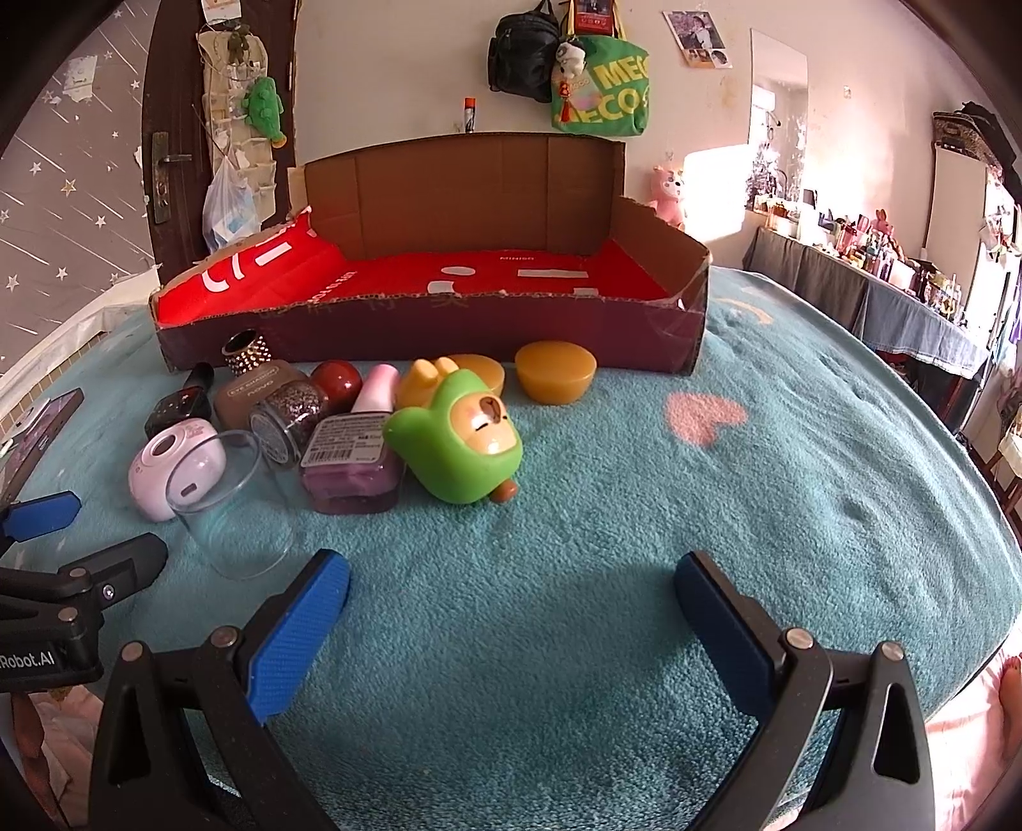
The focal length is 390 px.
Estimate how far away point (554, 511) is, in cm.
13.0
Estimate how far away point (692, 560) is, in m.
0.10
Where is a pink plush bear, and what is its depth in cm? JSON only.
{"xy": [669, 206], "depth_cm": 113.5}
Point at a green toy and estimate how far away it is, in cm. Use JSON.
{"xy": [459, 445], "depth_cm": 11.5}
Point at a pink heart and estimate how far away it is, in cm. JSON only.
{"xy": [694, 417], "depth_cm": 17.3}
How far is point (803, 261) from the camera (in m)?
0.96
